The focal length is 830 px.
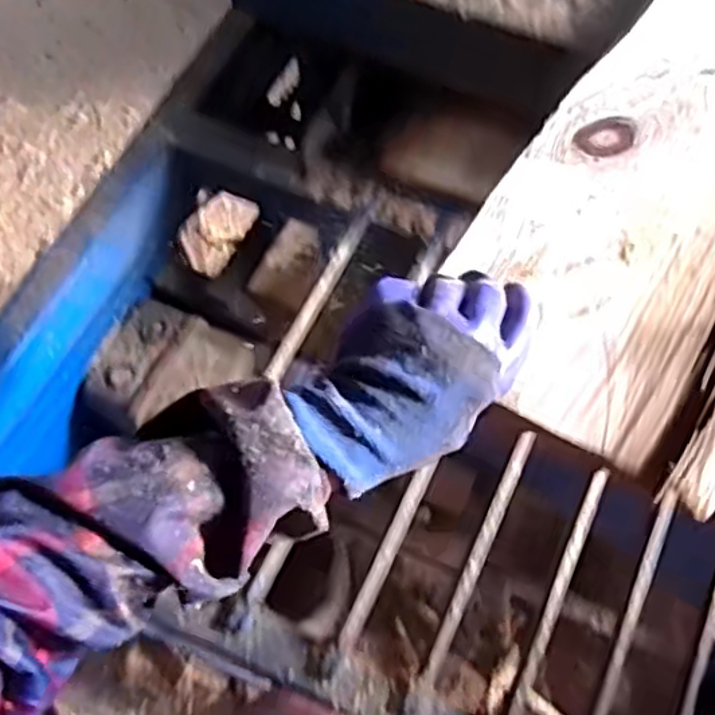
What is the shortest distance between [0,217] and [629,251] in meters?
1.71

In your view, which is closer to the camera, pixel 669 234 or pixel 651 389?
pixel 651 389

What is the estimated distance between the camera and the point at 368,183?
30.73 inches

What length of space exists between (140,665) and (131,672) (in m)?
0.02

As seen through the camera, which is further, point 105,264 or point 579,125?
point 105,264

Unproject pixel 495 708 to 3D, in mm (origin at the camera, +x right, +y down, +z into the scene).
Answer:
(97, 248, 573)

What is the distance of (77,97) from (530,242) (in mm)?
1820

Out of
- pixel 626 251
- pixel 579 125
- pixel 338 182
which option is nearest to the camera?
pixel 626 251

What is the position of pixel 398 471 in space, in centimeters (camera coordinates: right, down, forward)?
(2.2, 6.1, 44.3)

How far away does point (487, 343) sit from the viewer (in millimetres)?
439

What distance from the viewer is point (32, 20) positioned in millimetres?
2177

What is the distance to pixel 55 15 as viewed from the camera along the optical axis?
2.23 meters

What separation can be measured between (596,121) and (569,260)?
0.13 meters

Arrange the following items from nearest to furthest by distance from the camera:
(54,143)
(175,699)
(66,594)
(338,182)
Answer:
(66,594), (338,182), (175,699), (54,143)

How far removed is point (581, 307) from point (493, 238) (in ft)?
0.25

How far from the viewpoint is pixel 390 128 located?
80.4 cm

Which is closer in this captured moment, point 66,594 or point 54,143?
point 66,594

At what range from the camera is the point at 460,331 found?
43.3cm

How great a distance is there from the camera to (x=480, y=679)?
0.59 meters

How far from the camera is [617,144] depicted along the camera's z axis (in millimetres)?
569

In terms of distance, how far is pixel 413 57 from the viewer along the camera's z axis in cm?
81.5

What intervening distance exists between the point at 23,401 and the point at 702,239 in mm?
577

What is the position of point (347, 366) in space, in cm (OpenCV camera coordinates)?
(-0.5, 0.5, 43.9)
